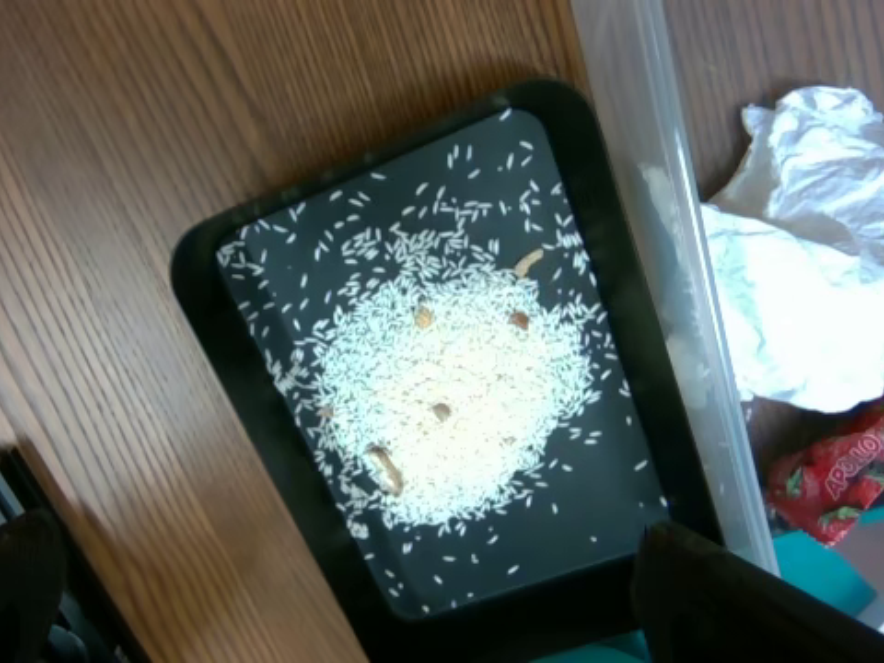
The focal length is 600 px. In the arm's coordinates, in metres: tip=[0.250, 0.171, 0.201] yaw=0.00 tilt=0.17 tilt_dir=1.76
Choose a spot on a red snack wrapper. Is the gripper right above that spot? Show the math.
Red snack wrapper: at (825, 481)
Where the gripper would land: (369, 273)
Error right in the image: about 0.218 m
Error up in the image: about -0.089 m
Image right, in the arm's axes = (cos(yaw), sin(yaw)) = (cos(0.00), sin(0.00)) = (1.000, 0.000)
Image up, in the arm's axes = (-sin(yaw), cos(yaw)) = (0.000, 1.000)
Move = error right * image right + error up * image up = 0.218 * (1.000, 0.000) + (-0.089) * (0.000, 1.000) = (0.218, -0.089) m
Goal = tip + move = (0.250, 0.171) + (0.218, -0.089) = (0.468, 0.082) m
Distance to move = sqrt(0.218^2 + (-0.089)^2) = 0.235 m
Lined up (within 0.02 m)? 0.235 >= 0.02, so no
